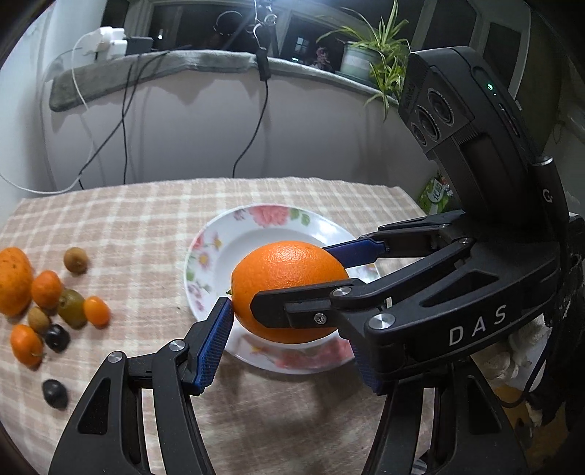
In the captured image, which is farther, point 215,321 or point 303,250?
point 303,250

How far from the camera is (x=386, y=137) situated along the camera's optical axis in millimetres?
542

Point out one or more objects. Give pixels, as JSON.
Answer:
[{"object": "potted plant", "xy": [369, 54]}]

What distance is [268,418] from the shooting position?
125mm

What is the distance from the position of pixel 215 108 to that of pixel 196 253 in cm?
33.4

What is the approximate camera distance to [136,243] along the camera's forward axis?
20.3cm

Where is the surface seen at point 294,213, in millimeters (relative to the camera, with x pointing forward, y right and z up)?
(254, 7, 34)

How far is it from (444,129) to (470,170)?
0.86 inches

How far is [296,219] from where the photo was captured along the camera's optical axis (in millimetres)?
252

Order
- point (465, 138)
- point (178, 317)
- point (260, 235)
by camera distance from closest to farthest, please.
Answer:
point (465, 138)
point (178, 317)
point (260, 235)

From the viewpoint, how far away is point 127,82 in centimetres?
24.5

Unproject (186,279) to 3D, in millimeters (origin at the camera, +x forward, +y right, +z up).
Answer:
(157, -78, -27)

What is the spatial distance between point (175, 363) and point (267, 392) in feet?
0.339

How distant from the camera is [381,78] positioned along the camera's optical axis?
0.329m

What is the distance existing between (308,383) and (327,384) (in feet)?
0.051

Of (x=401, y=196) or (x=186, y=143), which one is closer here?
(x=186, y=143)

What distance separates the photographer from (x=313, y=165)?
545 millimetres

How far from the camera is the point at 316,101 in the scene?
417 millimetres
